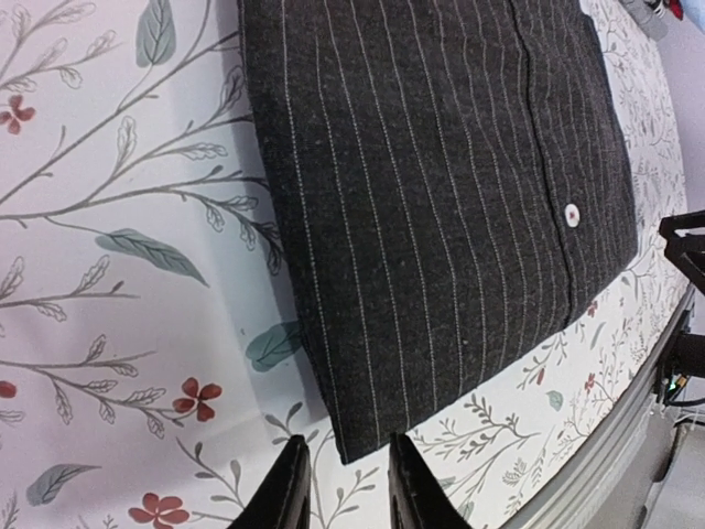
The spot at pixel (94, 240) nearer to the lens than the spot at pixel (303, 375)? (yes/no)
Yes
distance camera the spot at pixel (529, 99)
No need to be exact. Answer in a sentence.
The scene depth at the spot at pixel (529, 99) is 149 mm.
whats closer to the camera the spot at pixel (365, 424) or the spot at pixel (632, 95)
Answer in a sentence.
Looking at the spot at pixel (365, 424) and the spot at pixel (632, 95), what sits nearer the lens is the spot at pixel (365, 424).
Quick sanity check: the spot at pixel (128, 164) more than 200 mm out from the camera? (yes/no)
No
